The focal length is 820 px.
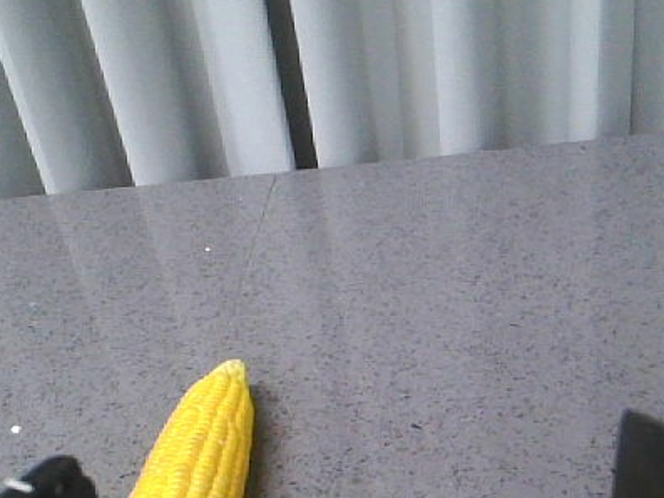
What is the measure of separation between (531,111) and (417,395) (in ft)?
1.235

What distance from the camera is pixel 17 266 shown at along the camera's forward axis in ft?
2.179

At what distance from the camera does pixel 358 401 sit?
45.8cm

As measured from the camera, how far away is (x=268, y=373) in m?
0.493

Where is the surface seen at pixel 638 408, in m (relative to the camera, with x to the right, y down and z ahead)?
(0.158, 0.083, 0.422)

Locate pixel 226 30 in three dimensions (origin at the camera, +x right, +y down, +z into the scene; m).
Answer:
(-0.090, -0.186, 0.714)

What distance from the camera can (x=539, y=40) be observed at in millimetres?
711

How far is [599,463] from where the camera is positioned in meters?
0.392

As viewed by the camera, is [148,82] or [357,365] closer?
[357,365]

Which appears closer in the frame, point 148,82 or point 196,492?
point 196,492

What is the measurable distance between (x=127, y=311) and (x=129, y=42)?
268 mm

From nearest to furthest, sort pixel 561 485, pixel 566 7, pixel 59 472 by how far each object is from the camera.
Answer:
pixel 59 472
pixel 561 485
pixel 566 7

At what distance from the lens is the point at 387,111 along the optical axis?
75.4 cm

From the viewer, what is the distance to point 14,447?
46.4cm

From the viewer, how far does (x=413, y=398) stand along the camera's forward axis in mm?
454

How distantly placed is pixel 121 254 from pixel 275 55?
22.1cm

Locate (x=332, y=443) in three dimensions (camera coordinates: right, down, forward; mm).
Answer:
(0, 103, 431)

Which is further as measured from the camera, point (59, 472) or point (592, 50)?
point (592, 50)

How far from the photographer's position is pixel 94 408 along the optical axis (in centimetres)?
48.6

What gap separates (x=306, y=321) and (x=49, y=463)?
1.405ft

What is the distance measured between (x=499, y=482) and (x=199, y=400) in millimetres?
152

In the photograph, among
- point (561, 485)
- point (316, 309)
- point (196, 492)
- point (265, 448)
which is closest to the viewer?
point (196, 492)

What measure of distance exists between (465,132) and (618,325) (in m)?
0.298
